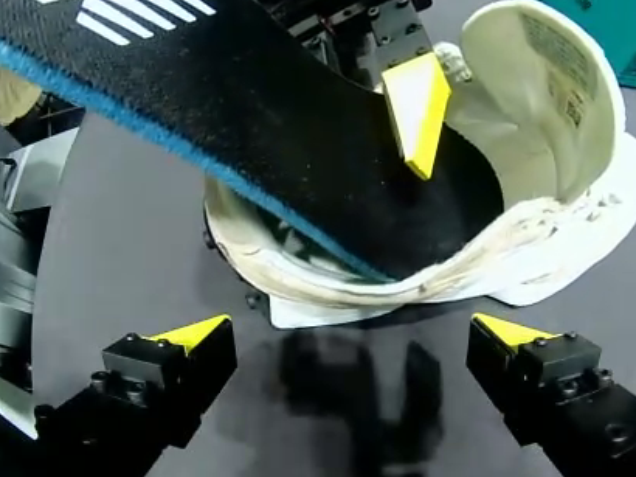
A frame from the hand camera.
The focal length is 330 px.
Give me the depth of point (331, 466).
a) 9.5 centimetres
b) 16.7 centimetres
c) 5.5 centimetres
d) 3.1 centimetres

b

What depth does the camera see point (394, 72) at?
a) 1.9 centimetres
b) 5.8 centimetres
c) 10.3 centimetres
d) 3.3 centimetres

c

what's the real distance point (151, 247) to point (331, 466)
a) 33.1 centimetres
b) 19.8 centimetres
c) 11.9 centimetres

b

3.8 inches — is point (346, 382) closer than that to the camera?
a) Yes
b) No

b

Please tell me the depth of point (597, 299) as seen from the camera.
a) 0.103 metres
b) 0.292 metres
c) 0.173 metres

c

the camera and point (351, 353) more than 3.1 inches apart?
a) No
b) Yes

b

